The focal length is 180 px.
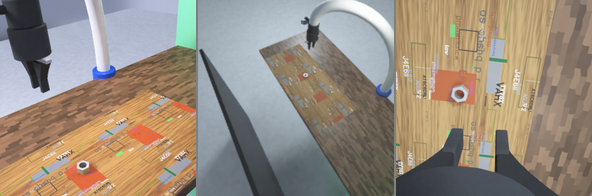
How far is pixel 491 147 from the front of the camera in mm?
360

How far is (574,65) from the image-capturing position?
0.30 metres

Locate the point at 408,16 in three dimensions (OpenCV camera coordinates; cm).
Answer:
(-13.3, -12.7, 28.8)

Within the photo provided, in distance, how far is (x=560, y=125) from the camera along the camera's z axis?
338mm

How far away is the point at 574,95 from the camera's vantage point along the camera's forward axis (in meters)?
0.32

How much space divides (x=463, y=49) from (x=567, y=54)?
0.17 meters

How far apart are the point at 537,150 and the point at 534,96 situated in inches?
4.36

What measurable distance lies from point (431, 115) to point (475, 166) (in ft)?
0.45

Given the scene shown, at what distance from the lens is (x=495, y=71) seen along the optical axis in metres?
0.31

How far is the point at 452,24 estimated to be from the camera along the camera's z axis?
28.9 cm

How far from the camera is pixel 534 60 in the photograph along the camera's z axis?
0.988 ft

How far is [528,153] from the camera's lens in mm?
361

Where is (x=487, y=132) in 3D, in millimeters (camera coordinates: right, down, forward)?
(-12, 66, 349)

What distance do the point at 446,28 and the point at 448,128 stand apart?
0.18 metres

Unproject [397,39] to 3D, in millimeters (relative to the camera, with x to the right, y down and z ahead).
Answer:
(-157, -95, 300)

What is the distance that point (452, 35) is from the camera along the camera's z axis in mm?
295

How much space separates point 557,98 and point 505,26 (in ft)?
0.49
